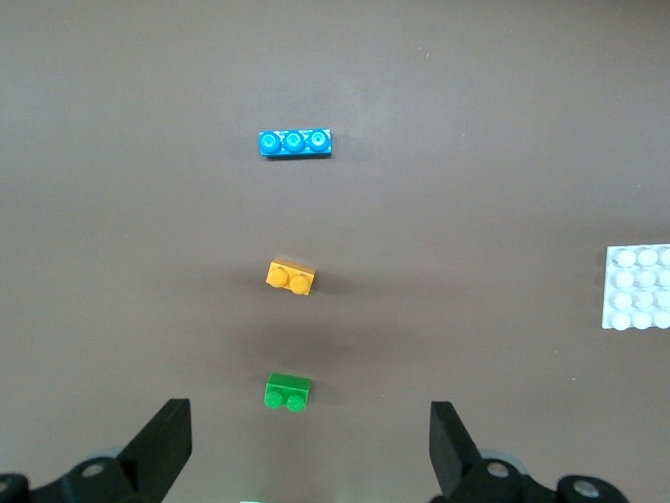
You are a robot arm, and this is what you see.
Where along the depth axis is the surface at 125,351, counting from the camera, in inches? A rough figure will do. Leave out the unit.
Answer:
25
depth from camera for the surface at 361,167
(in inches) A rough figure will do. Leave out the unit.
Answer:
23
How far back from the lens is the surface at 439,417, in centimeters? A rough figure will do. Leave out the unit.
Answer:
14
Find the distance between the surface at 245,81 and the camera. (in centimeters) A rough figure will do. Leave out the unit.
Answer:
56
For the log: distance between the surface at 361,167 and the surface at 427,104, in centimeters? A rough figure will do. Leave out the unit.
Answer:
12
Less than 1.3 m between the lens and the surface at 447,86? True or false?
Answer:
true
